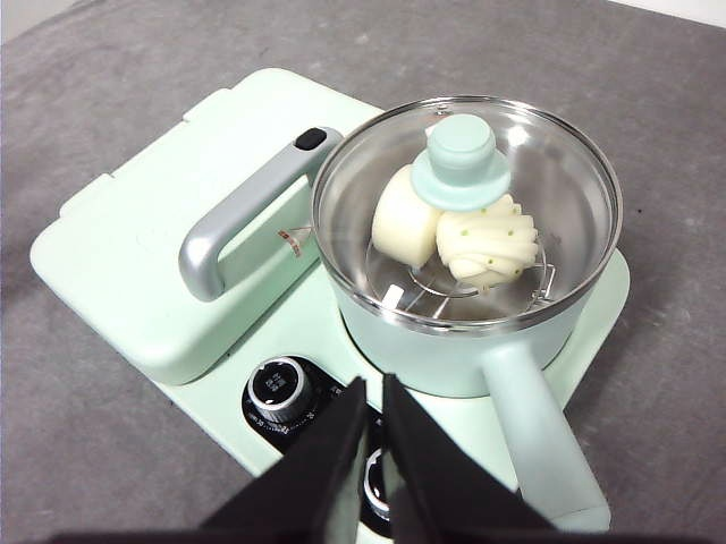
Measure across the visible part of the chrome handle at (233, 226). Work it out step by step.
Physical size ≈ 12.8 cm
Edge pixels: (187, 285), (311, 128)
Size in the image = √((311 - 187)² + (285 - 128)²) = 200 px
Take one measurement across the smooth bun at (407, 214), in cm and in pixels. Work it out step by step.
Physical size ≈ 3.7 cm
Edge pixels: (379, 202), (436, 226)
Size in the image = √((436 - 379)² + (226 - 202)²) = 62 px
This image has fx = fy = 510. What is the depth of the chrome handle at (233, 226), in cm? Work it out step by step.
Depth = focal length × physical size / size in the image = 510 × 12.8 / 200 = 32.6 cm
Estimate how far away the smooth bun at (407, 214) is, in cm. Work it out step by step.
Depth = focal length × physical size / size in the image = 510 × 3.7 / 62 = 30.4 cm
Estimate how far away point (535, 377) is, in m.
0.23
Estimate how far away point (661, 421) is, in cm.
33.3
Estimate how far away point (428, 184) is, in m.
0.25
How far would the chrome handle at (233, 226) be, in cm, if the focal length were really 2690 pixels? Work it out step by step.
Depth = focal length × physical size / size in the image = 2690 × 12.8 / 200 = 172.2 cm
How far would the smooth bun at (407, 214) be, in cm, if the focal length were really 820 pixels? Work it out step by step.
Depth = focal length × physical size / size in the image = 820 × 3.7 / 62 = 48.9 cm
